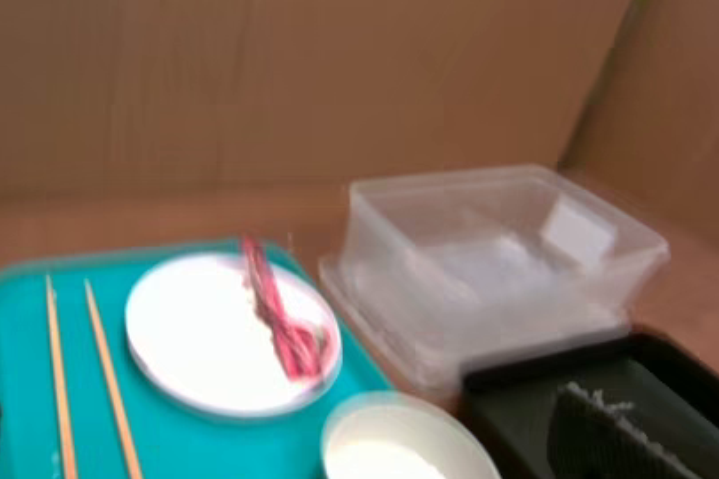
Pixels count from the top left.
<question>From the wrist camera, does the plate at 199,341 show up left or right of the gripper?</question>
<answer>left</answer>
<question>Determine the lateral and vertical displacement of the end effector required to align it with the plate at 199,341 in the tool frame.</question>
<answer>left by 6.4 cm / down by 25.3 cm</answer>
